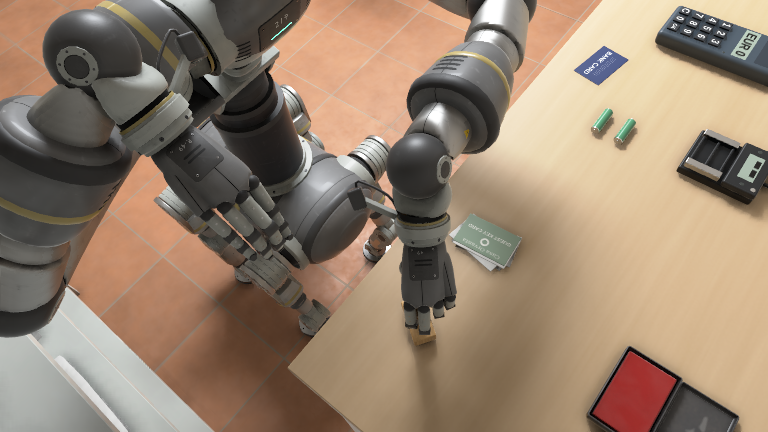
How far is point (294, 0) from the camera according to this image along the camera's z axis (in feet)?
2.691

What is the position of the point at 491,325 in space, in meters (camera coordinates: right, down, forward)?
(0.149, 0.152, 0.767)

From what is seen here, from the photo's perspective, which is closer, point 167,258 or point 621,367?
point 621,367

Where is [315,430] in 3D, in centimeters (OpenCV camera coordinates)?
(-19.6, 61.4, 158.5)

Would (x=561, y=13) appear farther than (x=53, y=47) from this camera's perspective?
Yes

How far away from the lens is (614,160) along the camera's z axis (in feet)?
2.906

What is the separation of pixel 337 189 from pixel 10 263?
0.839 metres

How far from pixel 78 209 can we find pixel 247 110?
0.655 metres

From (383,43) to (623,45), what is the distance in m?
1.499

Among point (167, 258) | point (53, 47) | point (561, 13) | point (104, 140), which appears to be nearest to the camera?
point (53, 47)

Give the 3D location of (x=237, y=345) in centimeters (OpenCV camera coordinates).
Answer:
(-46.0, 40.7, 174.1)

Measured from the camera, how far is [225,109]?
3.648 ft

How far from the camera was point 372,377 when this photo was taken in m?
0.746

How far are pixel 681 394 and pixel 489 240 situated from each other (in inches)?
12.36

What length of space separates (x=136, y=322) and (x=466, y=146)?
1530 mm

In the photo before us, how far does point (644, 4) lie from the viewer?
1061 mm

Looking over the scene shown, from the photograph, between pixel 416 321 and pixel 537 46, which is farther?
pixel 537 46

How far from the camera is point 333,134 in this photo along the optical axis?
2.146 m

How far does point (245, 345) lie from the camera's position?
1739 mm

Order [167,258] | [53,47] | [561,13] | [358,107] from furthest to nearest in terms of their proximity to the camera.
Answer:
[561,13]
[358,107]
[167,258]
[53,47]

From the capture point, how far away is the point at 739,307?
0.745 meters

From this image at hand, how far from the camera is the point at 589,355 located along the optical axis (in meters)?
0.732

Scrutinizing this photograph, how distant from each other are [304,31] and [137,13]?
1.873m
